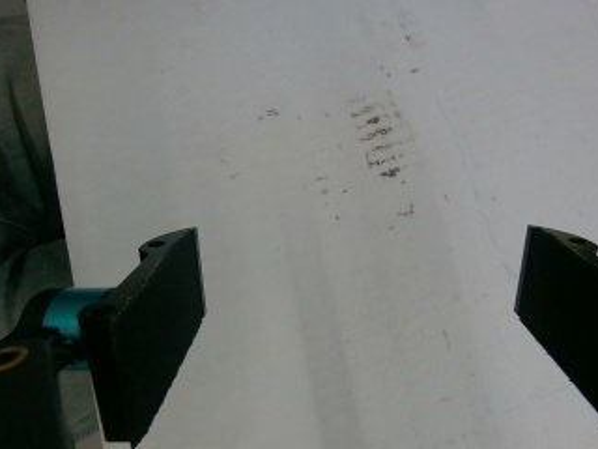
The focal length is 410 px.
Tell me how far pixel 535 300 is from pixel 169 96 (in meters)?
0.30

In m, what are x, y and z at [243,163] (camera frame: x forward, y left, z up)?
(0.310, 0.041, 0.046)

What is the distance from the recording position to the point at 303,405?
0.28m

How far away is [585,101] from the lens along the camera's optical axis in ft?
1.13

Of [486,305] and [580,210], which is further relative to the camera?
[580,210]

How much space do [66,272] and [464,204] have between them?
14.76 inches

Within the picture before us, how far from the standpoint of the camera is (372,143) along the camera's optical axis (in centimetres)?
32.1

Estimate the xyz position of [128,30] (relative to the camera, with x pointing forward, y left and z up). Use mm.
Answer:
(330, 137, 155)

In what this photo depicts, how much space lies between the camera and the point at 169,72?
1.062 feet

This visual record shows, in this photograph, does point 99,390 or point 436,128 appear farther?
point 436,128

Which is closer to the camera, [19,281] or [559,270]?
[559,270]

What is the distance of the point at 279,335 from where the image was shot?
284mm

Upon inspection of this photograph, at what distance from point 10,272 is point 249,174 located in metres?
0.26

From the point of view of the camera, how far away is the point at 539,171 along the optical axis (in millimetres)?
325

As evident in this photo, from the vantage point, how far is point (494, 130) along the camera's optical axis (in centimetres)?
33.1

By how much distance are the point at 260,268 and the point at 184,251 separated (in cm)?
20.1

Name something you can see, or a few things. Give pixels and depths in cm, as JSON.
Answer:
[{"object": "white tabletop", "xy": [296, 309], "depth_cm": 28.9}]

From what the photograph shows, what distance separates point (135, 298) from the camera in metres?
0.07
